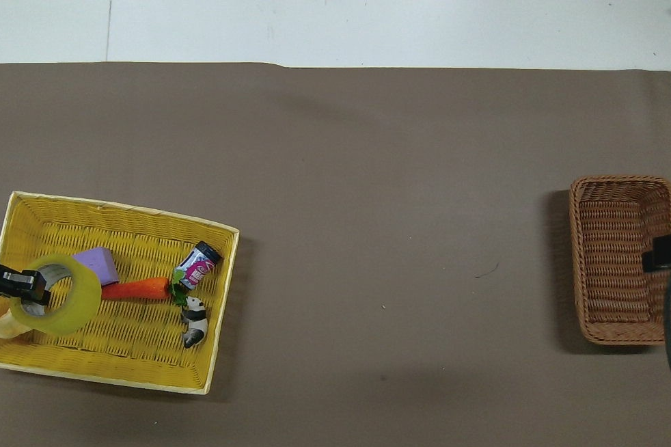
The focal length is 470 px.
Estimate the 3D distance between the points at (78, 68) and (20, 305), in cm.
50.6
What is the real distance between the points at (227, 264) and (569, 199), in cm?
64.8
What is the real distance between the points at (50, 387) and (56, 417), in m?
0.05
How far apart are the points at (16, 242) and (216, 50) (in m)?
0.52
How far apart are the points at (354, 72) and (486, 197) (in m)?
0.35
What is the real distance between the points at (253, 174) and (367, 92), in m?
0.28
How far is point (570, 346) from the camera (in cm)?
85.6
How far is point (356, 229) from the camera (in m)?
0.89
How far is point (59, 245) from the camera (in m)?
0.86
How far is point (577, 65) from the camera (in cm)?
93.4
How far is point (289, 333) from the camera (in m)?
0.86
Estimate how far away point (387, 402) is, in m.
0.85
